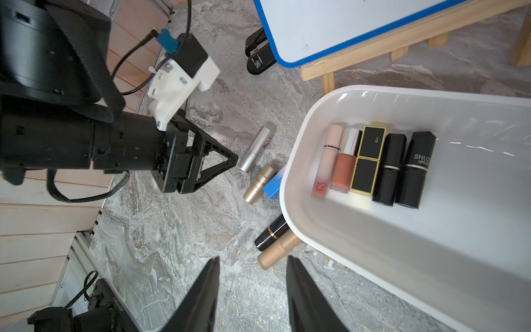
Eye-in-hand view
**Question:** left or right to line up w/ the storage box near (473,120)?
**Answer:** For the storage box near (473,120), it's right.

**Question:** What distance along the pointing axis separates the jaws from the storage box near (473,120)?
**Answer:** Close to 10.6 cm.

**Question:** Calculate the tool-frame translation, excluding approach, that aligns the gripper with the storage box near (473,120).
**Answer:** It's 19.3 cm right and 4.5 cm up.

